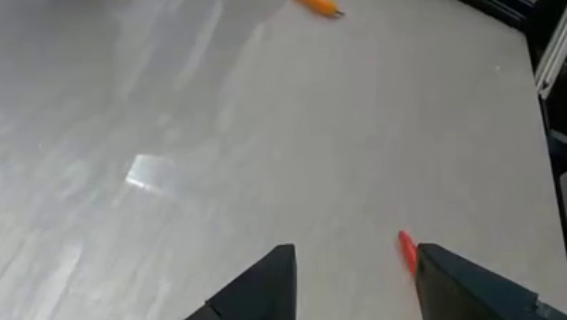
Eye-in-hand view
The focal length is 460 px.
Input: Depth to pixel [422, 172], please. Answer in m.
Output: 0.406 metres
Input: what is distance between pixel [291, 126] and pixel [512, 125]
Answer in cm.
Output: 27.2 centimetres
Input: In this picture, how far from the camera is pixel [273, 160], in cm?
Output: 35.7 centimetres
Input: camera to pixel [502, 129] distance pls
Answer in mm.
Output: 485 millimetres
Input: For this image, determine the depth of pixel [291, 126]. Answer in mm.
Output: 383 millimetres
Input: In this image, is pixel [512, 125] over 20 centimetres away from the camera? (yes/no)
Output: yes
